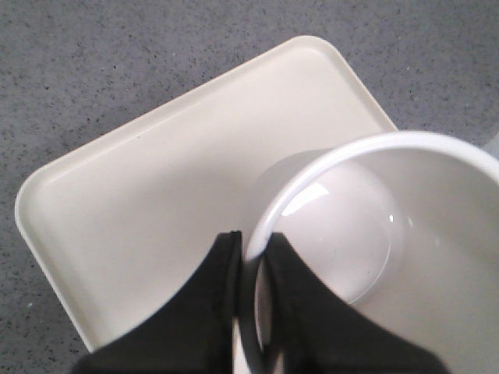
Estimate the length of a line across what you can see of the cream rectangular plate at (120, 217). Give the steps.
Physical span ~ 31.0 cm
Edges: (47, 277), (340, 55)
Apparent span = sqrt((340 - 47)**2 + (277 - 55)**2) = 368 px
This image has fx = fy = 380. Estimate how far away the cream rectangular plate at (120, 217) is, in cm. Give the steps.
Distance from the camera = focal length * physical span / apparent span = 380 * 31.0 / 368 = 32.0 cm
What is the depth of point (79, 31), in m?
0.338
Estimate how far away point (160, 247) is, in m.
0.297
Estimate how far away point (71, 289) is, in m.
0.275
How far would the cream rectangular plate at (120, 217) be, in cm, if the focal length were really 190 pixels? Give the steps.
Distance from the camera = focal length * physical span / apparent span = 190 * 31.0 / 368 = 16.0 cm
